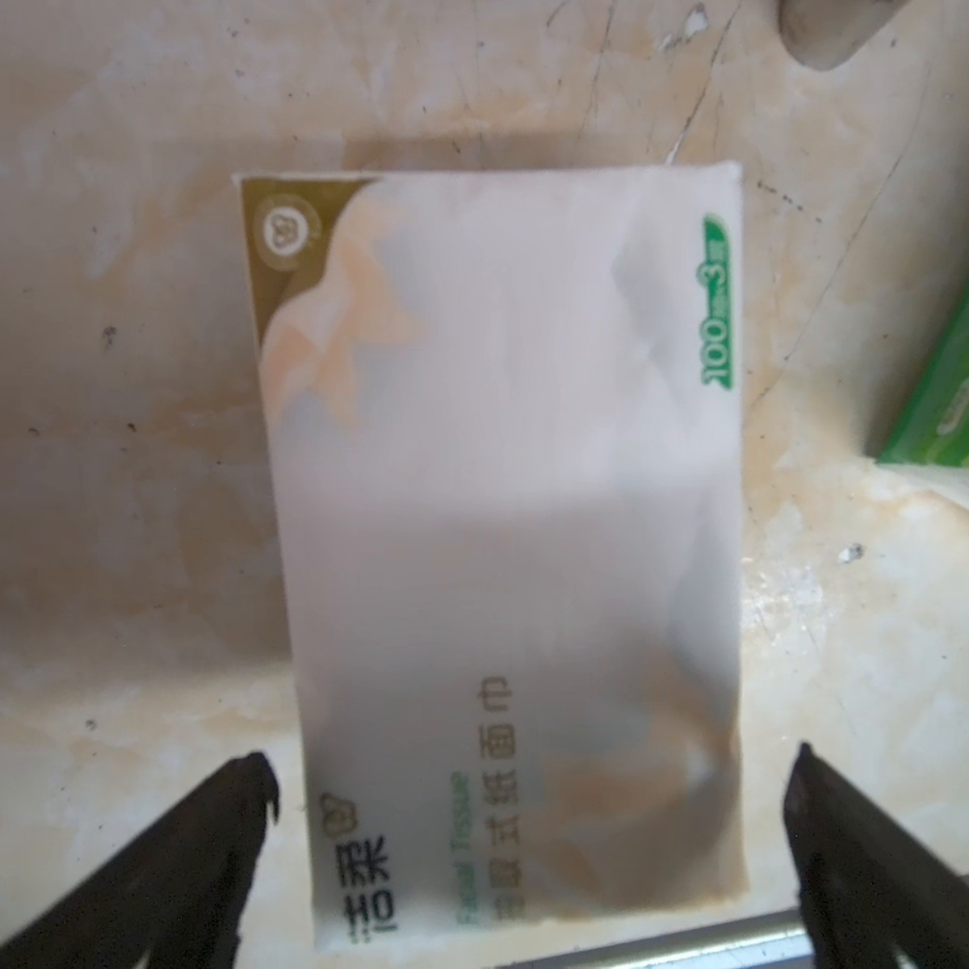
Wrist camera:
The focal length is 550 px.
**need to line up on the white tissue pack seen at <508, 519>, how much each way**
left by 0.1 inches and up by 1.6 inches

**depth from camera for the white tissue pack seen at <508, 519>**
~3.7 inches

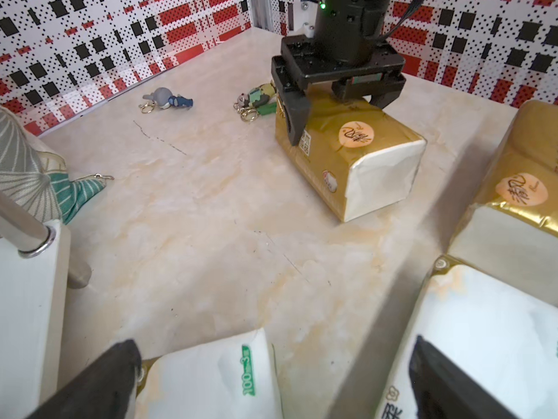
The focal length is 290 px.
**need to line up on the gold pack seen at <355, 166>, how much each way**
right by 2.8 inches and up by 0.0 inches

**depth from camera for the gold pack seen at <355, 166>**
~9.3 inches

